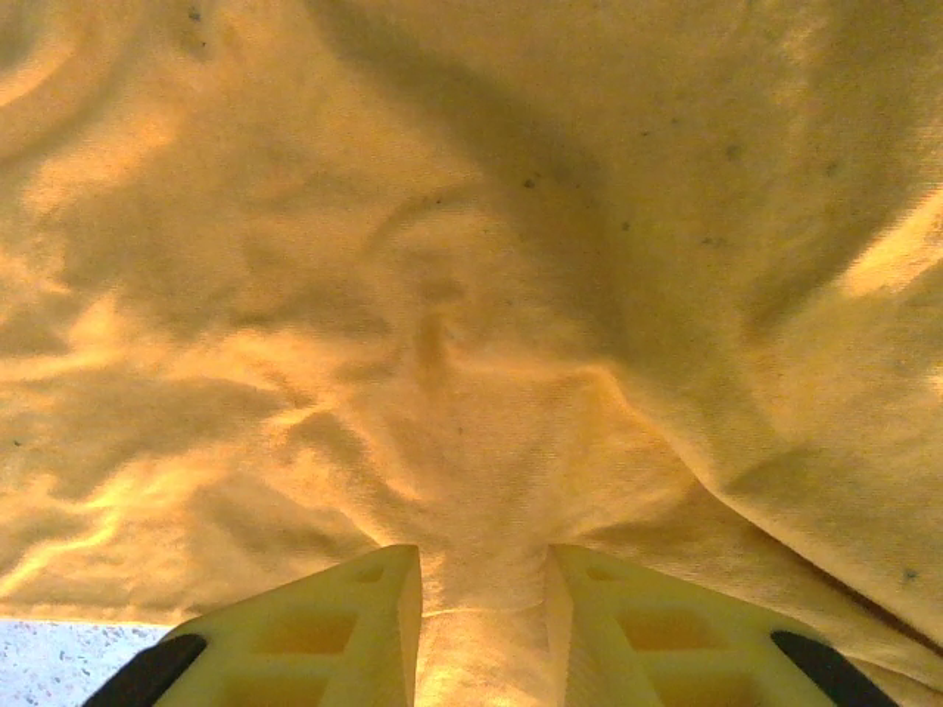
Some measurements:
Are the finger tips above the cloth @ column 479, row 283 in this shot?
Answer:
No.
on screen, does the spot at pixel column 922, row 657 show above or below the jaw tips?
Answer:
The spot at pixel column 922, row 657 appears below the jaw tips in the image.
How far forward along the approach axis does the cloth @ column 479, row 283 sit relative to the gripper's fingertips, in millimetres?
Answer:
Around 71 millimetres forward.
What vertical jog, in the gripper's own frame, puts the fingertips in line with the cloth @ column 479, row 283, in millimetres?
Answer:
It's 25 millimetres up.
